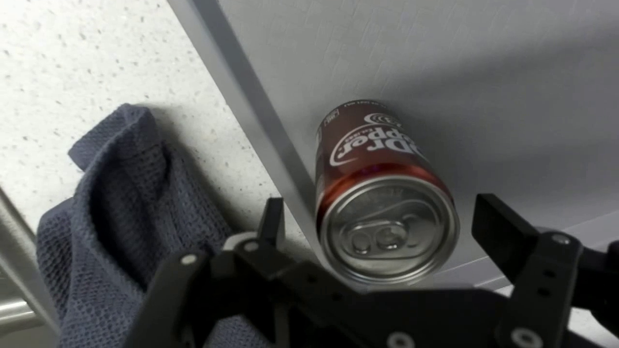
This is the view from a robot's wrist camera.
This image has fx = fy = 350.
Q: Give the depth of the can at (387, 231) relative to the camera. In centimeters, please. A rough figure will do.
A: About 14 centimeters.
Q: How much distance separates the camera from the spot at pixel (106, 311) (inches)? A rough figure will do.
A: About 9 inches.
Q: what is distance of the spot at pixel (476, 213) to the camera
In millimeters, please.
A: About 159 millimeters.
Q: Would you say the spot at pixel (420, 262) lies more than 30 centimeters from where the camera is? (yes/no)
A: No.
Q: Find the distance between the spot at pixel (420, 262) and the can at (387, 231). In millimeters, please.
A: About 21 millimeters.
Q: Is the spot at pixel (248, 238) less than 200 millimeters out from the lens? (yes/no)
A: Yes.
